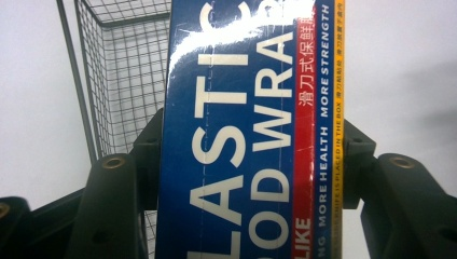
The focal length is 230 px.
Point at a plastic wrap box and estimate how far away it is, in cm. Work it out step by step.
Location: (248, 134)
Endpoints: (163, 128), (343, 130)
Size in the image = √((343 − 163)² + (130 − 128)²) = 180 px
Physical size ≈ 5.5 cm
Distance = focal length × physical size ÷ size in the image = 230 × 5.5 ÷ 180 = 7.0 cm
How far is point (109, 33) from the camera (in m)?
0.284
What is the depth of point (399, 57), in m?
0.324
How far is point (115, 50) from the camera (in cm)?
28.1
